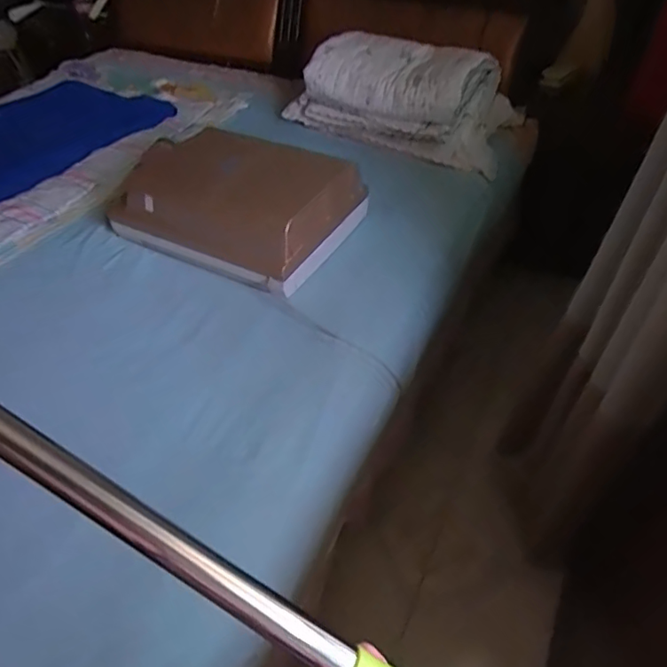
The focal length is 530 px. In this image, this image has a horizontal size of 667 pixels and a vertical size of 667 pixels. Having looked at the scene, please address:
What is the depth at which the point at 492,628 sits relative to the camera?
1.099 m

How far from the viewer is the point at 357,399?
92.2cm

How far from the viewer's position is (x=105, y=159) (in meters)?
1.405

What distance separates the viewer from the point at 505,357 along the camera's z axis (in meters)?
1.603

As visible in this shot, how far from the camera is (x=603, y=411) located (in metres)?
0.869

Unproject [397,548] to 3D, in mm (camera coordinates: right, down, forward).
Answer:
(145, 485, 1195)

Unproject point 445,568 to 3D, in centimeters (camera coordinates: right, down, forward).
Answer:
(25.3, 53.1, 119.6)

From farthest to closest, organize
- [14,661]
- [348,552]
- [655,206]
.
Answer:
[348,552]
[655,206]
[14,661]

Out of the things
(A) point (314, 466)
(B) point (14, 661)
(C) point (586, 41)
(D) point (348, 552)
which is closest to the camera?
(B) point (14, 661)

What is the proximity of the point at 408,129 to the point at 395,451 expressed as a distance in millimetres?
868

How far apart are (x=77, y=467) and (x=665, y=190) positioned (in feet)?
2.487

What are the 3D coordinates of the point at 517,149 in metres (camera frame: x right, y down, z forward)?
(0.530, -0.530, 1.526)

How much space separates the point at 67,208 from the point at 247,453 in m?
0.822

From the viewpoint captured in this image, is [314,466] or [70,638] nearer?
[70,638]

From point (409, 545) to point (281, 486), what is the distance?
0.510m

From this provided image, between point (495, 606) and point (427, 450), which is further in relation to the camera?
point (427, 450)

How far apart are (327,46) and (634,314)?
118.7 centimetres

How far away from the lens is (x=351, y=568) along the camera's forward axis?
1.068m

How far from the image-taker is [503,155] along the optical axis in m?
1.481

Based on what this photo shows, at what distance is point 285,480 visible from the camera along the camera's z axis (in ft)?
2.774

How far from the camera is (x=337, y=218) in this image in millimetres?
1177

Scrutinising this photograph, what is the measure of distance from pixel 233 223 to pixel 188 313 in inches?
10.79

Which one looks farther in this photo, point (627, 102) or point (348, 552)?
point (627, 102)
